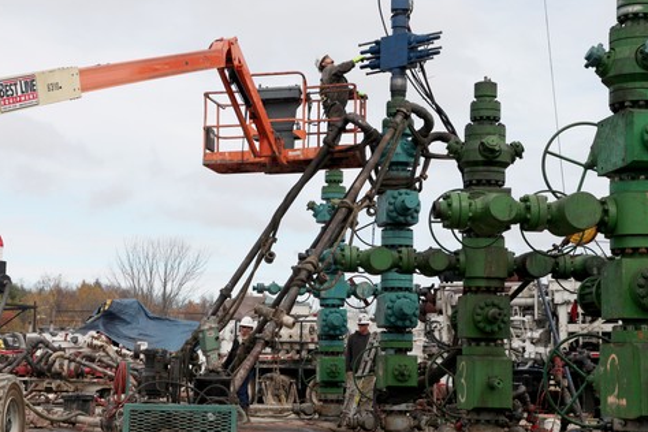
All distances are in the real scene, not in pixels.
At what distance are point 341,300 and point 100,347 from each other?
223 inches

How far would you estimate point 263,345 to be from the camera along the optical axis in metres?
16.7

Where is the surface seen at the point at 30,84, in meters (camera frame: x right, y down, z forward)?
(-3.08, -1.38, 12.64)

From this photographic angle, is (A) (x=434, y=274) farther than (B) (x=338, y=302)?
No

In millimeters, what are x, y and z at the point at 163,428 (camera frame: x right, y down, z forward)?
(-1837, 2431, 13806)

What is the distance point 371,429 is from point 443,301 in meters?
11.3

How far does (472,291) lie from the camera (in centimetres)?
1576

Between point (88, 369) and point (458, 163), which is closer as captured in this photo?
point (458, 163)

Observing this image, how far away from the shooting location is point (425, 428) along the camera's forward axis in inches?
642

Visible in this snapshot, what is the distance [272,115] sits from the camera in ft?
67.1

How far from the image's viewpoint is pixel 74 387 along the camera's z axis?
24342 millimetres

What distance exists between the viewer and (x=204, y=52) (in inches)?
696

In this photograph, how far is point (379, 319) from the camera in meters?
19.7

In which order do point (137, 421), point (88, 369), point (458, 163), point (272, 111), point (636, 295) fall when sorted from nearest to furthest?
1. point (636, 295)
2. point (137, 421)
3. point (458, 163)
4. point (272, 111)
5. point (88, 369)

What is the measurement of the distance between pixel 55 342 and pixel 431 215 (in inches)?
706

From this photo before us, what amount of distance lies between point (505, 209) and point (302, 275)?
6.06m

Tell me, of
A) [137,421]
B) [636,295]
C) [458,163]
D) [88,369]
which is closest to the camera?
[636,295]

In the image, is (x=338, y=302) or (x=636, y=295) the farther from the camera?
(x=338, y=302)

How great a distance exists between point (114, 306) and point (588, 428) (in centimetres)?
2770

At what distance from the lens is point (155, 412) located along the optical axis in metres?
13.8

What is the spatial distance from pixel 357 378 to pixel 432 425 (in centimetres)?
444

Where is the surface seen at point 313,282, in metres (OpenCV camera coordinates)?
(-0.15, 0.99, 17.94)

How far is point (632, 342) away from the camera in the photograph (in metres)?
11.4
